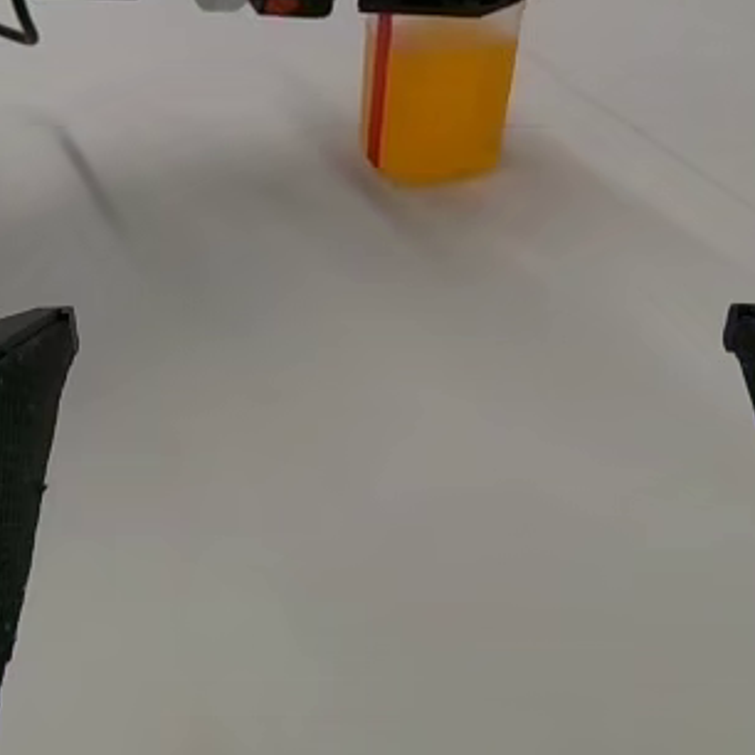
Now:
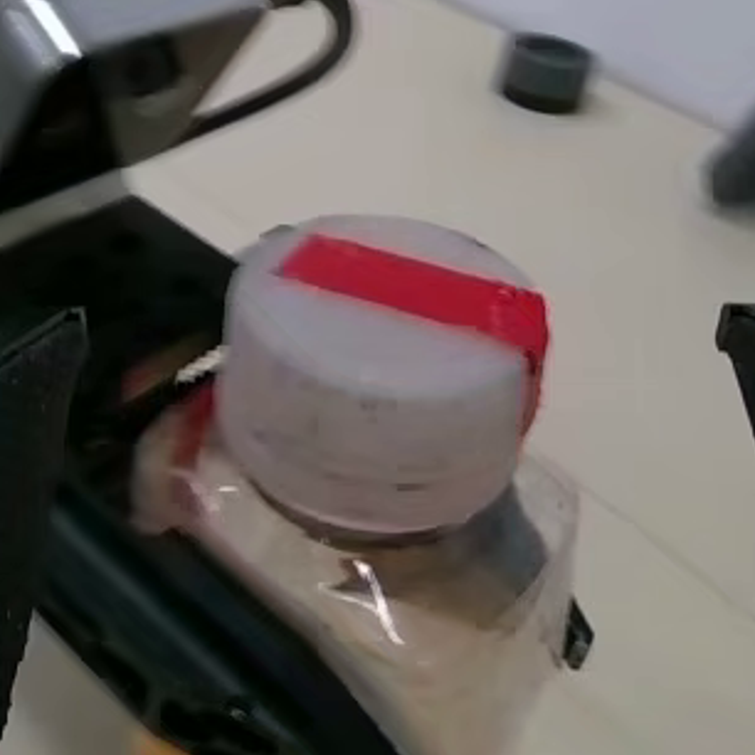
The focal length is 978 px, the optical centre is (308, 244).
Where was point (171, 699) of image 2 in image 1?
moved
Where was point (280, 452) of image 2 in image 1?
moved
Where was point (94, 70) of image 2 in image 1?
moved
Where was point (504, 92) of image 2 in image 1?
out of view
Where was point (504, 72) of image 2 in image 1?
out of view
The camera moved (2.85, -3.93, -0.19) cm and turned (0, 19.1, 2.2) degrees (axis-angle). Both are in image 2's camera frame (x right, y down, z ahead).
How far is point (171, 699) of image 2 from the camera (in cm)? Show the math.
In image 1: it moved, so can't triangulate
Depth ≈ 11.5 cm
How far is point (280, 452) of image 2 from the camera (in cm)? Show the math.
In image 1: it moved, so can't triangulate
Depth ≈ 11.1 cm
